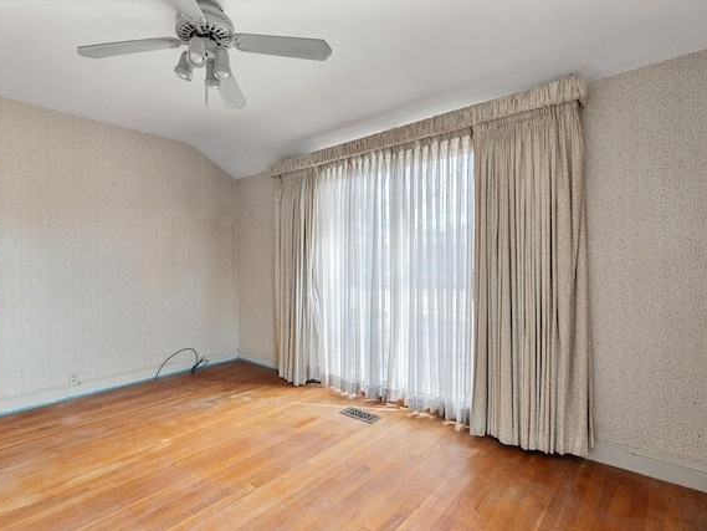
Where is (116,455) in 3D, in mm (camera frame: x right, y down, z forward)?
(-1555, 1243, 2275)

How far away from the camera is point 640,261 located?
7.14 feet

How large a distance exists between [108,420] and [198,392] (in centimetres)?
78

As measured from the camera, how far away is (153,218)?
12.7 ft

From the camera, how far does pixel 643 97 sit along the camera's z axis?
2.17m

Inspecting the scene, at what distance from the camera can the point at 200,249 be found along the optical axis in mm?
4318

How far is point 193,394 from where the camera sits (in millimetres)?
3370

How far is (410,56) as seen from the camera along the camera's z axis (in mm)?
2277

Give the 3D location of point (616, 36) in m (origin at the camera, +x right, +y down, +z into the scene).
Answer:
(1.45, -1.26, 2.02)

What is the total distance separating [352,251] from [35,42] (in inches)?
105

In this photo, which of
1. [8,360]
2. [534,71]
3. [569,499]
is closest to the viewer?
[569,499]

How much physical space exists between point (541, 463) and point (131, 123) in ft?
14.8

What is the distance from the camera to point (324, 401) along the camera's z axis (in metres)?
3.26

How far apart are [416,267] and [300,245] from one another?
4.53 feet

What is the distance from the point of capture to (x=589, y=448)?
2.29 meters

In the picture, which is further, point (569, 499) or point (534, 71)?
point (534, 71)

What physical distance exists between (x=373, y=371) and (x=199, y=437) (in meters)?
1.52

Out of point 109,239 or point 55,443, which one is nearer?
point 55,443

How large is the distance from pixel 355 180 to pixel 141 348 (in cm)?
290

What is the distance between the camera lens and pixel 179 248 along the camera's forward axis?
4.11 meters

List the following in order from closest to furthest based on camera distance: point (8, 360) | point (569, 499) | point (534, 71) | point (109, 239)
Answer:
point (569, 499) < point (534, 71) < point (8, 360) < point (109, 239)

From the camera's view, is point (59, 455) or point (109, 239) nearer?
point (59, 455)

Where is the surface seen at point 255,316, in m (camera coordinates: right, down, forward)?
(-1.26, 0.65, 4.50)
